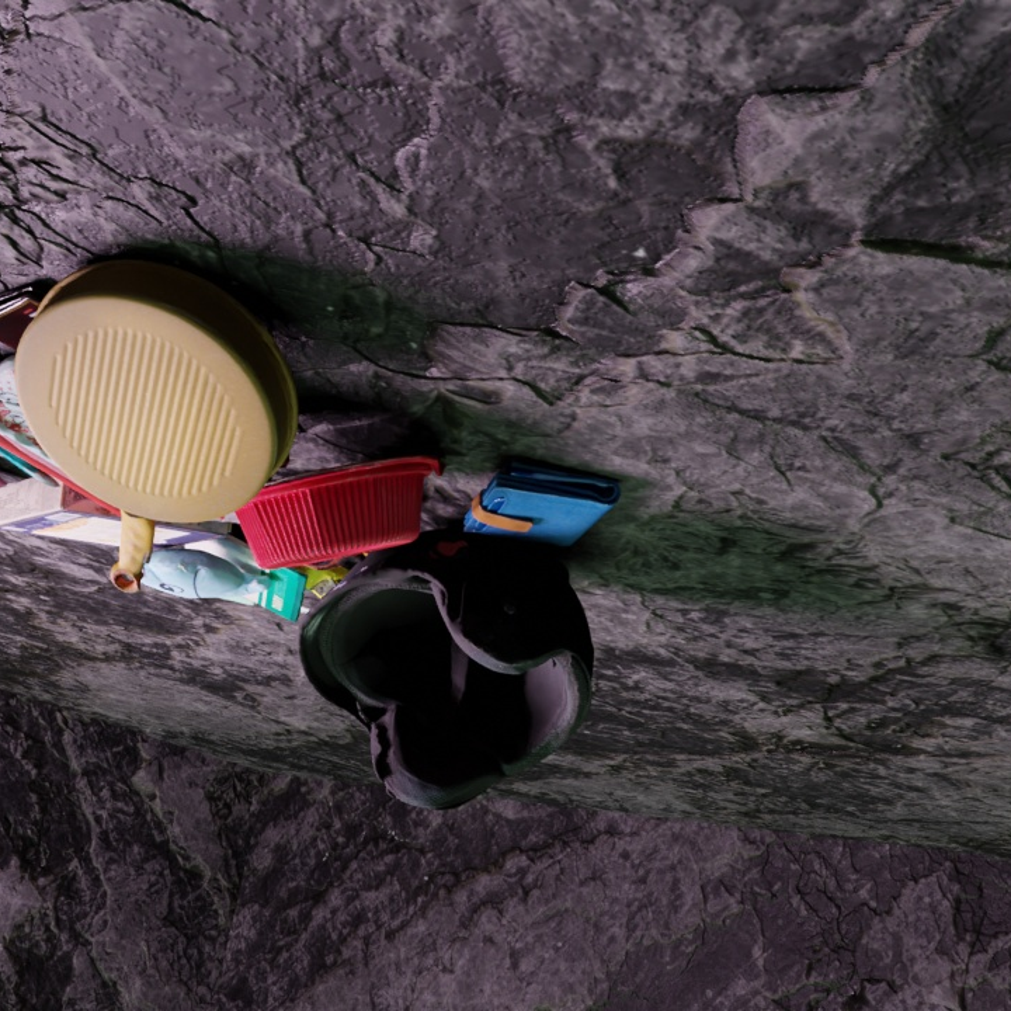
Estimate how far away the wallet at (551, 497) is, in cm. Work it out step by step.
Edge pixels: (479, 492), (609, 511)
Physical size ≈ 11.0 cm
Size in the image = sqrt((609 - 479)^2 + (511 - 492)^2) = 131 px
Focal length ≈ 1290 px
Depth = focal length * physical size / size in the image = 1290 * 11.0 / 131 = 108.3 cm
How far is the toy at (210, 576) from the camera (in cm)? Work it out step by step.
Edge pixels: (144, 568), (264, 585)
Physical size ≈ 13.0 cm
Size in the image = sqrt((264 - 144)^2 + (585 - 568)^2) = 121 px
Depth = focal length * physical size / size in the image = 1290 * 13.0 / 121 = 138.6 cm
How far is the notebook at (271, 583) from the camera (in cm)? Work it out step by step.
Edge pixels: (184, 546), (301, 610)
Physical size ≈ 15.1 cm
Size in the image = sqrt((301 - 184)^2 + (610 - 546)^2) = 133 px
Depth = focal length * physical size / size in the image = 1290 * 15.1 / 133 = 146.5 cm
